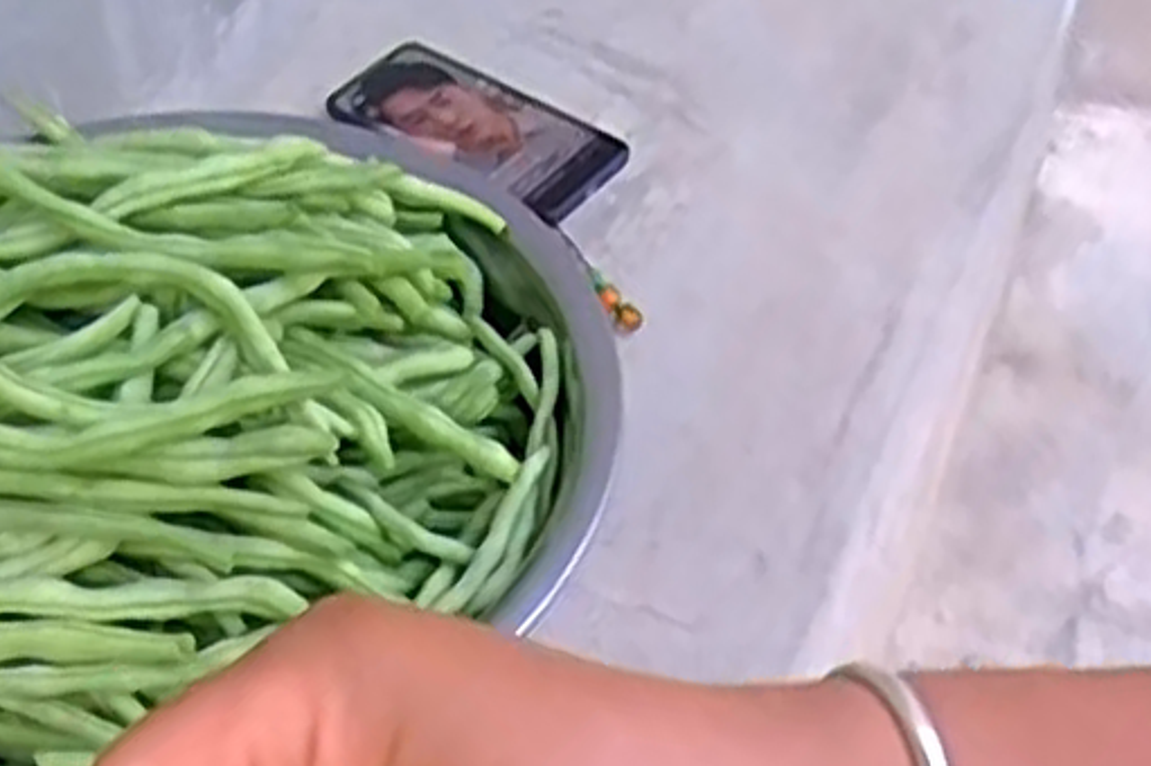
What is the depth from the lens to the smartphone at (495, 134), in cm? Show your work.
Edge pixels: (360, 72), (599, 189)
True size across the line of sight ≈ 14.9 cm
Size in the image = √((599 − 360)² + (189 − 72)²) = 266 px
Focal length ≈ 1390 px
Distance = focal length × true size / size in the image = 1390 × 14.9 / 266 = 77.9 cm
